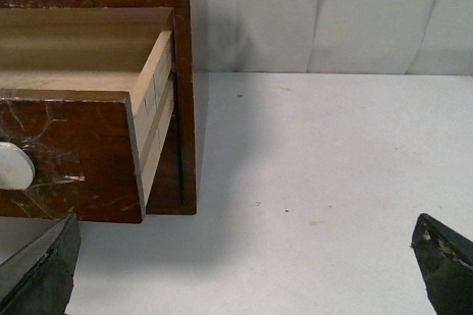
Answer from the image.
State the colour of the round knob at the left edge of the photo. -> White
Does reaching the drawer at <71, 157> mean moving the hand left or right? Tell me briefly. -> Left, I think.
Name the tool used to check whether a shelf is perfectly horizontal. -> A spirit level
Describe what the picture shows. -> An open, worn wooden drawer in a dark brown cabinet stands on a pale surface in front of a light-coloured backdrop, with the dark tips of a gripper at the lower corners.
